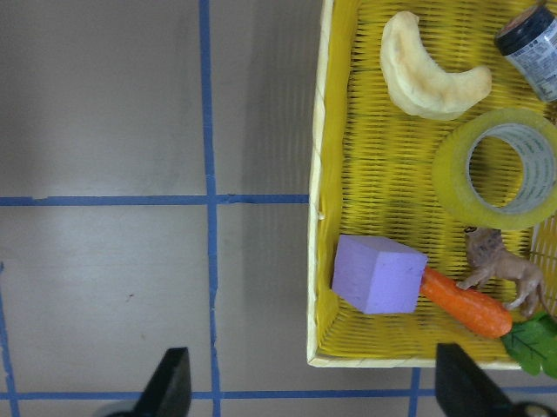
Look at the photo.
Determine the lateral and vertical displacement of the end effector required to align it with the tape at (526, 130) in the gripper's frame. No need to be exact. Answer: Right: 21 centimeters and up: 11 centimeters
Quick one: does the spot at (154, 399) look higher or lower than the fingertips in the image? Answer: Lower
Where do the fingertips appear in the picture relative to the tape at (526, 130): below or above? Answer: Below
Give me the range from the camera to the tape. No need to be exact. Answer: 37 centimeters
